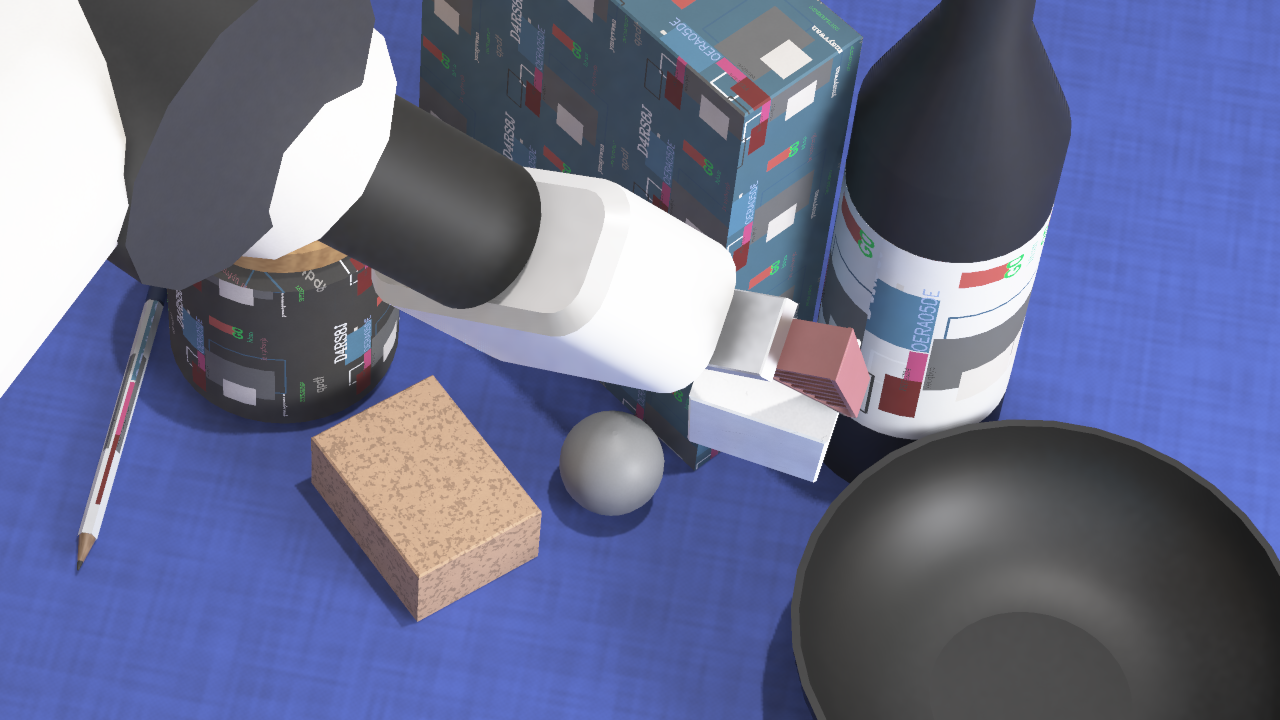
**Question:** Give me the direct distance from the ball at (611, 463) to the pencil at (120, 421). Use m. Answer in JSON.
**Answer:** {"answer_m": 0.2}

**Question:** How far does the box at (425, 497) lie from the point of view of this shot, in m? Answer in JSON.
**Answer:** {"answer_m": 1.4}

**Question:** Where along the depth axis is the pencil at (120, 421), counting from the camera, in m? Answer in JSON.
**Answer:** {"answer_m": 1.4}

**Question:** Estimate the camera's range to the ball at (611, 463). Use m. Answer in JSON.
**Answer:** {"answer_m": 1.4}

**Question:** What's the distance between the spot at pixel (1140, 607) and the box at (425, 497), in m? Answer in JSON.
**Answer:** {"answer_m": 0.3}

